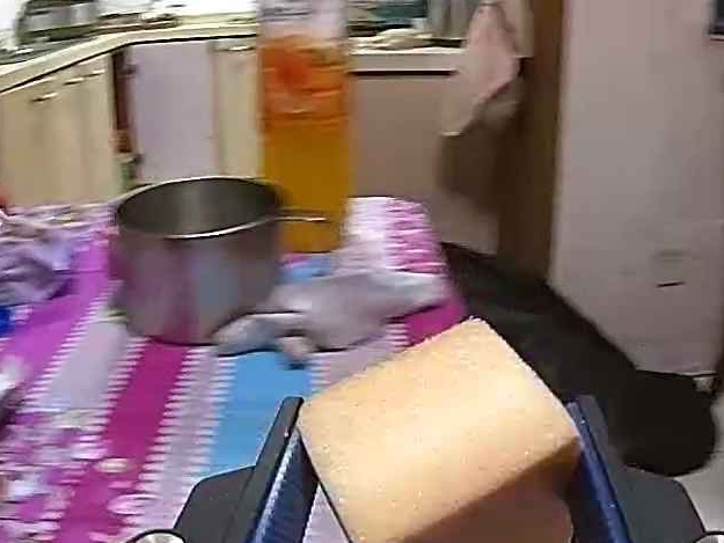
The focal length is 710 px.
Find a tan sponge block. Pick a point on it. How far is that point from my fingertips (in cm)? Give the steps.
Where the fingertips would meet: at (446, 431), depth: about 12.9 cm
Tan sponge block: at (444, 455), depth: about 10.1 cm
Forward = object depth - fingertip depth = 10.1 - 12.9 = -2.8 cm
Right of the fingertips: about -0.1 cm
Down from the fingertips: about -0.4 cm
Total distance = sqrt(forward^2 + right^2 + down^2) = sqrt((-2.8)^2 + (-0.1)^2 + (-0.4)^2) = 2.8 cm
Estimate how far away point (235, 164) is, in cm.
309.4
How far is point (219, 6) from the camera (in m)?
3.339
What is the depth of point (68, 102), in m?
2.123
